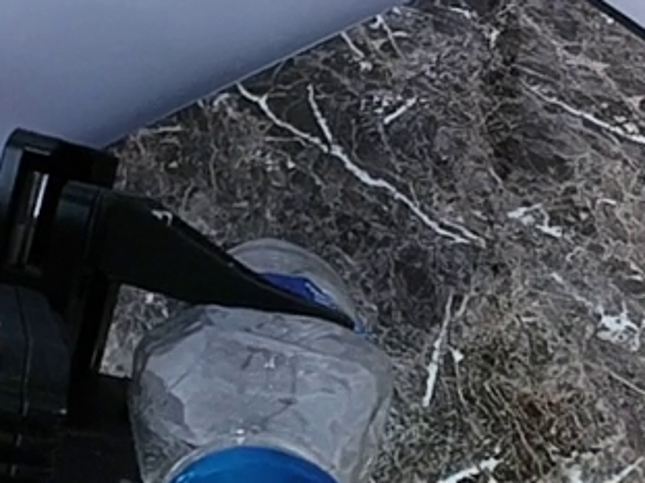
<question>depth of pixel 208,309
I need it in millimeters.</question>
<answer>Pixel 208,309 is at a depth of 169 mm.</answer>
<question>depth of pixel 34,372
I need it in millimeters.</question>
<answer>Pixel 34,372 is at a depth of 96 mm.</answer>
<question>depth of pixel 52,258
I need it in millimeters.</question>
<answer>Pixel 52,258 is at a depth of 166 mm.</answer>
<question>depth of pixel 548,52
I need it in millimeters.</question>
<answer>Pixel 548,52 is at a depth of 626 mm.</answer>
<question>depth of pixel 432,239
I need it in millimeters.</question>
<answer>Pixel 432,239 is at a depth of 523 mm.</answer>
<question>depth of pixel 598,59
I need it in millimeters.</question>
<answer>Pixel 598,59 is at a depth of 612 mm.</answer>
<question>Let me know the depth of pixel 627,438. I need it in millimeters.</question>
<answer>Measured from the camera, pixel 627,438 is 411 mm away.</answer>
